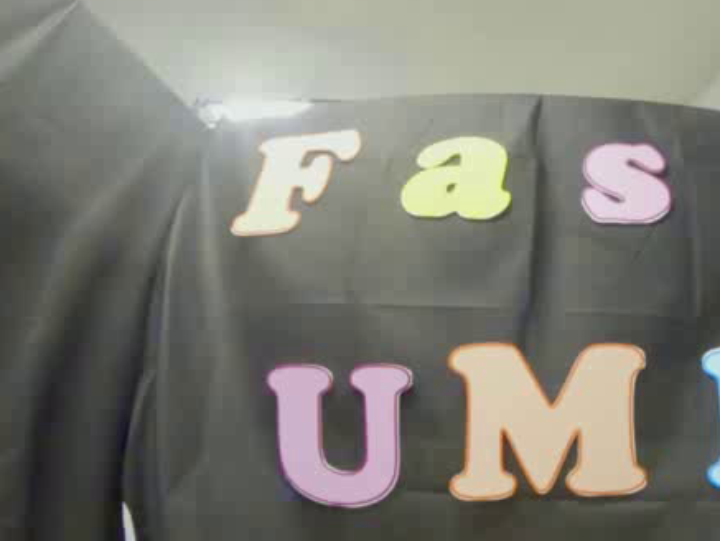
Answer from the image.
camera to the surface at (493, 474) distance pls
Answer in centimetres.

roughly 82.3 centimetres

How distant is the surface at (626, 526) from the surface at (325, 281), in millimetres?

roughly 786 millimetres

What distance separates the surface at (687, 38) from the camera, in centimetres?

roughly 196.9 centimetres

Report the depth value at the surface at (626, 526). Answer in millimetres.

roughly 700 millimetres

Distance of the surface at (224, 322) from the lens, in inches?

roughly 46.1 inches

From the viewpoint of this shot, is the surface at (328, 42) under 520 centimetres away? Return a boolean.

true

